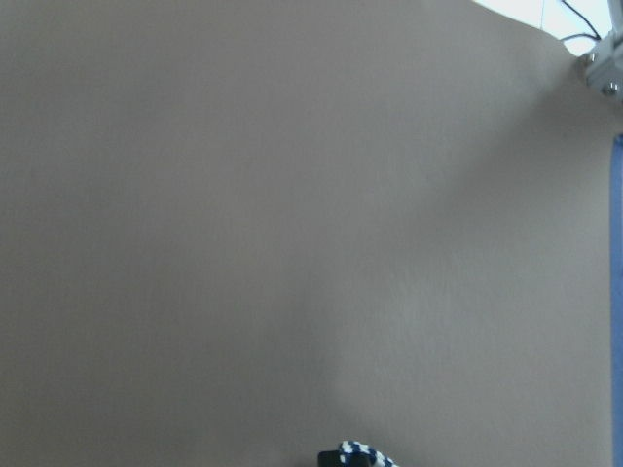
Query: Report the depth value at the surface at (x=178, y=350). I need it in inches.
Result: 7in.
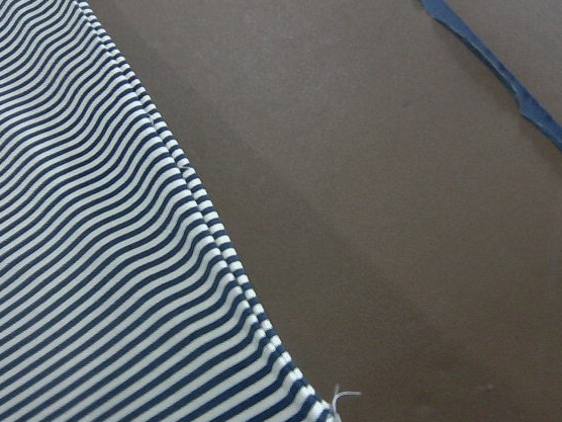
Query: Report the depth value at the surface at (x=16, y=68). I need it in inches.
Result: 10in.
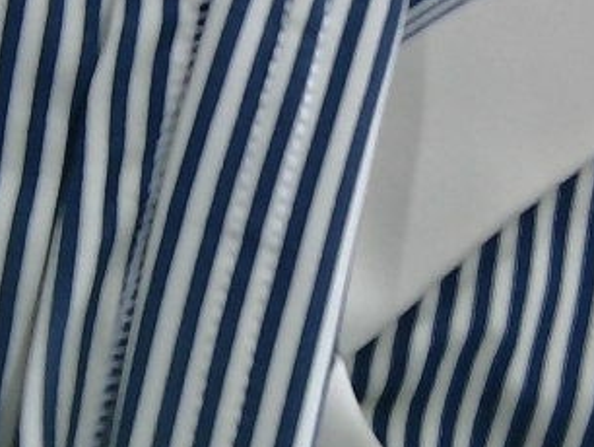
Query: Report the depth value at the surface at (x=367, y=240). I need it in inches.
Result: 6in.
